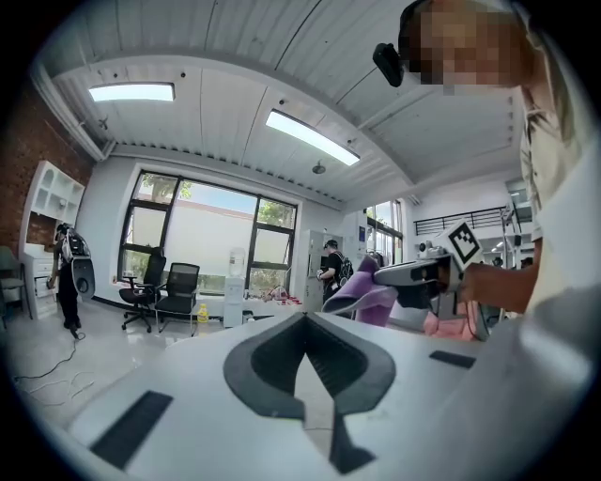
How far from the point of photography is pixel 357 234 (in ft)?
13.415

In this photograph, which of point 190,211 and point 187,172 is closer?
point 187,172

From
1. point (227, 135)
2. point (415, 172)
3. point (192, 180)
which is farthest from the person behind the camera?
point (192, 180)

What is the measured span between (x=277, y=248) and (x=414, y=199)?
25.113ft

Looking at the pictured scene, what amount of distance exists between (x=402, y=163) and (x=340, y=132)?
1.198 metres

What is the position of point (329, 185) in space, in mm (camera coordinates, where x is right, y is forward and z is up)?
(571, 2995, 1250)

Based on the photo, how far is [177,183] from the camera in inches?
83.58

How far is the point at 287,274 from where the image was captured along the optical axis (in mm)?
3193

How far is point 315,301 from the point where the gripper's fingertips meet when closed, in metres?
2.795

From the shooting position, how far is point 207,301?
2.061m

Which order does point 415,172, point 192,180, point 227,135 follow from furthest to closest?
point 192,180
point 415,172
point 227,135

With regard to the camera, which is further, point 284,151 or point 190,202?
point 190,202

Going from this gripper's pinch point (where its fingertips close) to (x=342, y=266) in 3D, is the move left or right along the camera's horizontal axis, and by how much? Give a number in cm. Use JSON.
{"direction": "right", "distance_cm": 59.3}

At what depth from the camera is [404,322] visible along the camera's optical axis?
2.046 metres

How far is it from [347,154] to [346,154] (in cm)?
2.4

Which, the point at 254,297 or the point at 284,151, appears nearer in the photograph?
the point at 284,151

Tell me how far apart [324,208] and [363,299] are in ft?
11.613

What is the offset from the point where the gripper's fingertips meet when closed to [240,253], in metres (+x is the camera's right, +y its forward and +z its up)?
(-1.055, 2.129, -0.143)

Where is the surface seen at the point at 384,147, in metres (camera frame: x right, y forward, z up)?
(1.133, 1.603, 1.312)

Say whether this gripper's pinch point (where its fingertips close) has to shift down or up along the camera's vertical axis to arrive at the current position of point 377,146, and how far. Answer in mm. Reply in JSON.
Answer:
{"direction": "up", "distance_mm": 1286}

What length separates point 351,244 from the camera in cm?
390.9

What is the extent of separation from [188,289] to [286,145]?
266.0cm

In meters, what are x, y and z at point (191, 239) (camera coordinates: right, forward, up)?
(-2.178, 2.314, 0.047)

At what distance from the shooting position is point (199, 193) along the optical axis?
2.432 meters

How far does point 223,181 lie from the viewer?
2.484 m

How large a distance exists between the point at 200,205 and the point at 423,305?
3320 mm

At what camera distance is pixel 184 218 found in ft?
7.430
